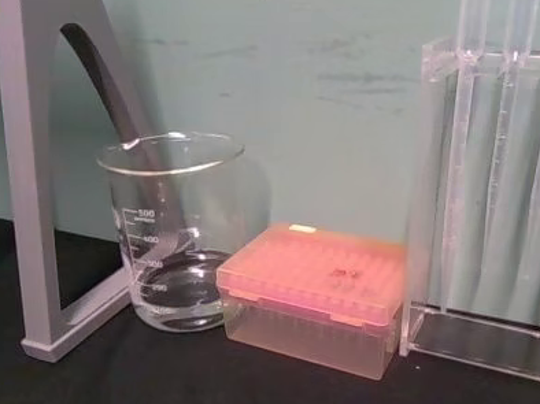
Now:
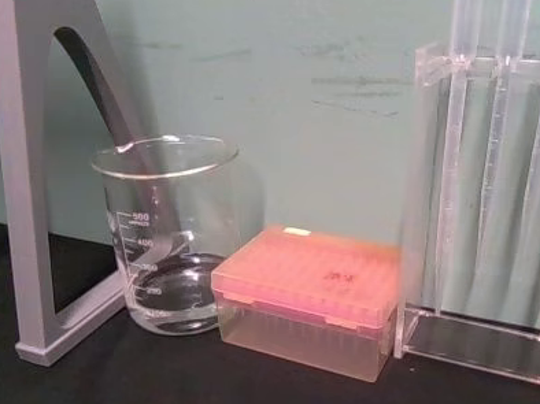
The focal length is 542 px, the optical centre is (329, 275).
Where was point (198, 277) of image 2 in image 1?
[203, 274]
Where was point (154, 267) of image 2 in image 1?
[159, 264]
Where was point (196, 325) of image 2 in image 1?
[201, 322]
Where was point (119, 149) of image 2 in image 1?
[125, 146]
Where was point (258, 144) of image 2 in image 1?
[264, 141]
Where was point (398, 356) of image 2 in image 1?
[403, 354]
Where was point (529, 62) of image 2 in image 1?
[537, 58]
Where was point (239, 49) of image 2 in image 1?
[245, 46]
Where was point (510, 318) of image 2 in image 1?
[517, 316]
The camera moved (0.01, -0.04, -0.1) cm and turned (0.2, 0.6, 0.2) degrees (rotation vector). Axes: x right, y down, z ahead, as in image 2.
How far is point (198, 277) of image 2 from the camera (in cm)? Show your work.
Same point in image 1: (203, 274)
Lens distortion: small
Without the rotation = (203, 274) rotated by (-0.2, -0.6, -0.2) degrees = (197, 276)
Shift in x = 197 - 198 = -1 px, too small to triangulate
Depth by eye: about 35.8 cm
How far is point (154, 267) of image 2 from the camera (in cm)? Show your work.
Same point in image 1: (159, 264)
Lens distortion: small
Without the rotation = (159, 264) rotated by (-0.2, -0.6, -0.2) degrees = (153, 266)
Shift in x = 153 - 154 = -1 px, too small to triangulate
Depth by eye: about 34.7 cm
